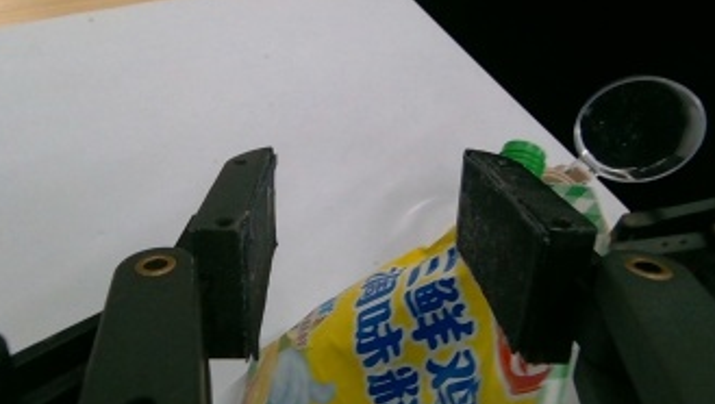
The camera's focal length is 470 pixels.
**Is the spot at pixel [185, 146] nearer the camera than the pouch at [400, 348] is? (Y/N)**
N

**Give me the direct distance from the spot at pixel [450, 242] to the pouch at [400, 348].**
4.5 cm

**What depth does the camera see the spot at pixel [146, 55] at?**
34.2 cm

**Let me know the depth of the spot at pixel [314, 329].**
19.7 cm

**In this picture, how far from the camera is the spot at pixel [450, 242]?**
18.5 cm

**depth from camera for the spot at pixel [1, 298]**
21.4 cm

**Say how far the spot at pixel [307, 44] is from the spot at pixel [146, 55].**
16.4 cm

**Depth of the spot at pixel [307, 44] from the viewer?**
45.4 cm

